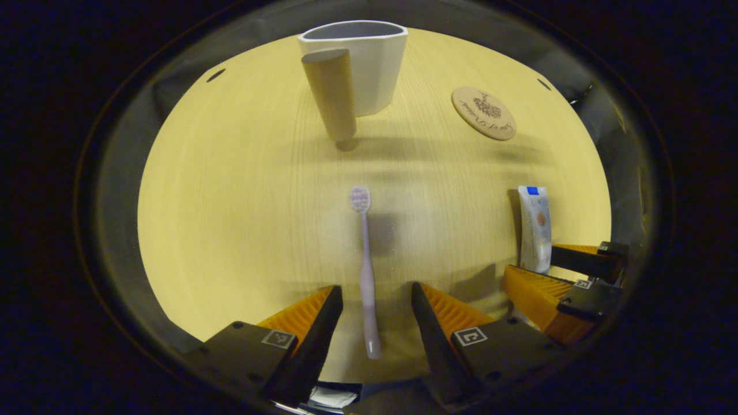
Q: The point at x=280, y=206 — depth?
A: 14.6 centimeters.
Q: The point at x=466, y=127 — depth?
A: 16.2 centimeters.
Q: The point at x=450, y=99 — depth?
A: 16.5 centimeters.
Q: The point at x=402, y=314 — depth?
A: 13.9 centimeters.
Q: The point at x=406, y=229 — depth?
A: 14.8 centimeters.
Q: The point at x=435, y=148 — depth?
A: 15.7 centimeters.
Q: Find the distance between the point at x=379, y=285 and the camera.
A: 14.2 centimeters.
Q: How much distance lies between the point at x=280, y=206 and the point at x=466, y=127, point to point?
A: 20.9 centimeters.
